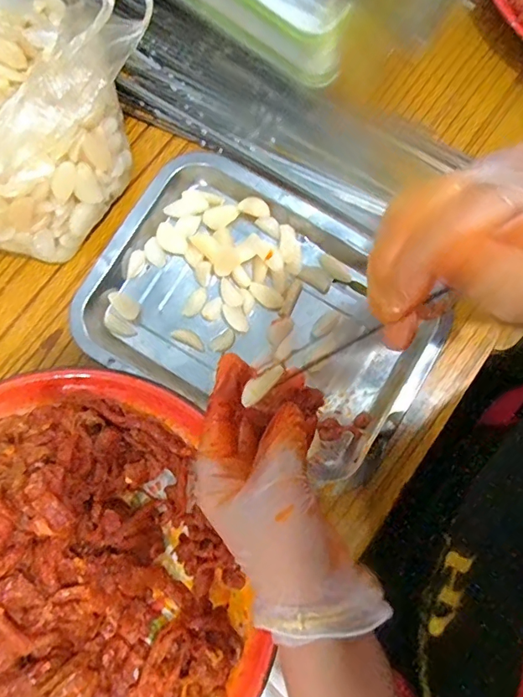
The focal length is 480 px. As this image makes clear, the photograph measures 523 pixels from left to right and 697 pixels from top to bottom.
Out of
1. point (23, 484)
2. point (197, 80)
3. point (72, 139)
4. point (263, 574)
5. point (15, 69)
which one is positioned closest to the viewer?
point (263, 574)

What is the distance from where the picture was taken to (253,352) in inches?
14.55

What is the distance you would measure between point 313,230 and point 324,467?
0.18m

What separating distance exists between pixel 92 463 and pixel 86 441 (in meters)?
0.02

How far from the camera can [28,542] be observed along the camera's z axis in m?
0.30

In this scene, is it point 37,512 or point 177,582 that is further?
point 177,582

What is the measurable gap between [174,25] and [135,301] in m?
0.25

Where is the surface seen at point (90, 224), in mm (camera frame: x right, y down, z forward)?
(-134, -97, 374)

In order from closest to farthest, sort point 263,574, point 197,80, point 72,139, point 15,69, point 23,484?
1. point 263,574
2. point 23,484
3. point 72,139
4. point 15,69
5. point 197,80

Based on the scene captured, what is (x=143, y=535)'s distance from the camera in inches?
13.09

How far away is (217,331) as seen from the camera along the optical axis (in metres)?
0.37

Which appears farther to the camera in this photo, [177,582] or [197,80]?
[197,80]

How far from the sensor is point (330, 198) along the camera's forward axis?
39.6cm

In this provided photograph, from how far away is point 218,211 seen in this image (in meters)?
0.38

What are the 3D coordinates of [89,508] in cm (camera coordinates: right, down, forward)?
(-11.8, 11.0, 32.8)

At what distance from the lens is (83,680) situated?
30.5cm

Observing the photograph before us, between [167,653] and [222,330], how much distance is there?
23.1 centimetres

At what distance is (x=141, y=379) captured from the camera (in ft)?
1.16

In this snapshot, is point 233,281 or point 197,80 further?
point 197,80

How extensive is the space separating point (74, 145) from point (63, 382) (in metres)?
0.17

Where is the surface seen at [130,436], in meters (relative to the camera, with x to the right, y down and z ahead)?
(-0.096, 0.064, 0.352)

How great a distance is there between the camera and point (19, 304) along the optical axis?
388mm

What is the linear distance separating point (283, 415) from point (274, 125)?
0.869ft
